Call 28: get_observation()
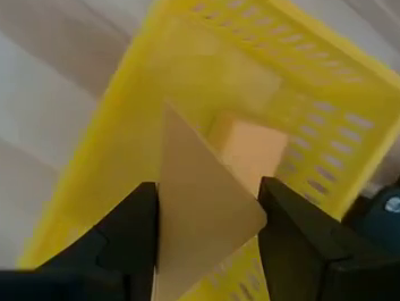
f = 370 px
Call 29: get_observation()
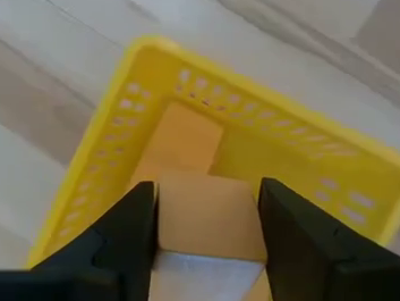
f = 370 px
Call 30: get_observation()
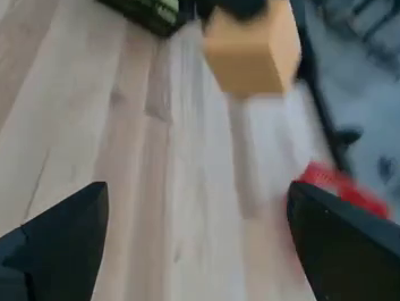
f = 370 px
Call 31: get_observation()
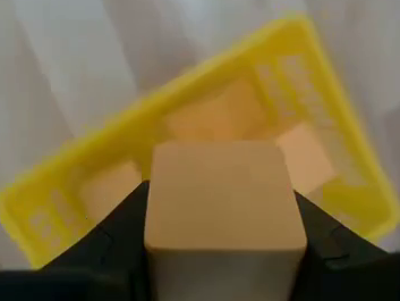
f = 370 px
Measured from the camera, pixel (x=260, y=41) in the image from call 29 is 18.0 centimeters away.
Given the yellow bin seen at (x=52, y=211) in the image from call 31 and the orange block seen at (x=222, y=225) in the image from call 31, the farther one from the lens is the yellow bin.
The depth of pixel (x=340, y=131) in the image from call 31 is 17.7 centimeters.
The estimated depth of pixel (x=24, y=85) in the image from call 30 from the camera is 33.2 centimeters.
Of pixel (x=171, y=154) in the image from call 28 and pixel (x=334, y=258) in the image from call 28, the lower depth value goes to pixel (x=334, y=258) in the image from call 28.
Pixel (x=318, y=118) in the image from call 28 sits 18.9 centimeters from the camera.
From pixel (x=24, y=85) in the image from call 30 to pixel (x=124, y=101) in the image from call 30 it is 11.1 centimeters.
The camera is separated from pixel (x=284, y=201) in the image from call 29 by 9.0 centimeters.
